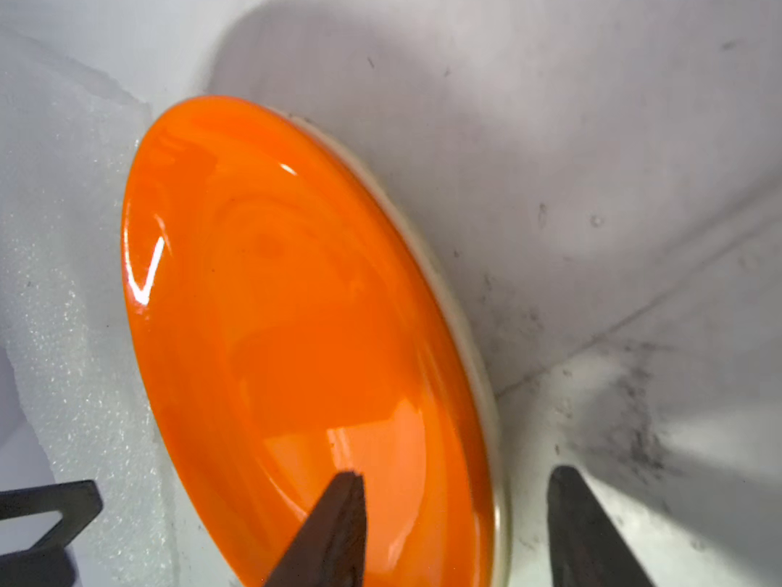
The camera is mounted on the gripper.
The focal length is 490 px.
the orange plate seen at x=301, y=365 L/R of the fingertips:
left
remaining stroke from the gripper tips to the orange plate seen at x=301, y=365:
4.6 cm
